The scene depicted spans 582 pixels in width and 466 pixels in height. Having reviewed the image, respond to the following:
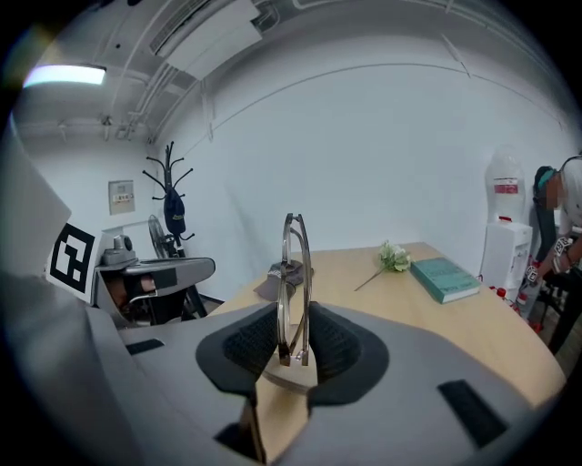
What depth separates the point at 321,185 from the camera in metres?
1.05

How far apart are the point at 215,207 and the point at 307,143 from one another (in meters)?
1.29

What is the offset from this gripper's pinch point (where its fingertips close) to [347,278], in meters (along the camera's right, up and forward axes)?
(0.261, -0.163, 0.491)

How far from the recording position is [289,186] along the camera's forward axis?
115.6 cm

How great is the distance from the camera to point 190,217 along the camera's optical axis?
73.23 inches

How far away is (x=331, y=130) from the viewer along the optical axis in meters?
0.93

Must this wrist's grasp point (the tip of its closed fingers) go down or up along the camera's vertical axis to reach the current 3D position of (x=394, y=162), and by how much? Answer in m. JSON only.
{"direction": "up", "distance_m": 0.564}

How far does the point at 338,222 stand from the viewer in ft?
3.47

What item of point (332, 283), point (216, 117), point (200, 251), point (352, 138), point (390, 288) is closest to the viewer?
point (390, 288)

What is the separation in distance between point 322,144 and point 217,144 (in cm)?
126.0

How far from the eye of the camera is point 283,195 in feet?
3.93

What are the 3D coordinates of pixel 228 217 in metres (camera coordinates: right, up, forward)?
(-0.745, 0.166, 1.510)

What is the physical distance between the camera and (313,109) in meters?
0.94

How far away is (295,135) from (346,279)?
117.3cm

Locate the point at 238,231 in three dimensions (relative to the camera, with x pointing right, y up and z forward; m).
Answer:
(-0.611, 0.007, 1.491)

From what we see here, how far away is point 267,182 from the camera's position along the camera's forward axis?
4.028 ft

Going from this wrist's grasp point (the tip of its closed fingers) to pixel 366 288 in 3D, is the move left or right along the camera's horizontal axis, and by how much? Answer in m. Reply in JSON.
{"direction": "right", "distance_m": 0.301}

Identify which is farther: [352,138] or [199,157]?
[199,157]

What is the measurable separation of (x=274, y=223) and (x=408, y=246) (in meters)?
1.13

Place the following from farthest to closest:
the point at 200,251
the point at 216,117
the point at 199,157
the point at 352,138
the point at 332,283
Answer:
the point at 200,251 > the point at 199,157 > the point at 216,117 > the point at 352,138 > the point at 332,283

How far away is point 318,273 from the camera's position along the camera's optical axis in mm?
712

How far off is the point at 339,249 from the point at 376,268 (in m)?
0.45

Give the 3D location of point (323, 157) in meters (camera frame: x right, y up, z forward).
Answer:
(0.239, 0.597, 1.003)

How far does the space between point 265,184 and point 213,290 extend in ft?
6.53

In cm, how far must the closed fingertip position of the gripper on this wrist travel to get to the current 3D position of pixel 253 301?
52.0

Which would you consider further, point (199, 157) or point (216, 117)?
point (199, 157)
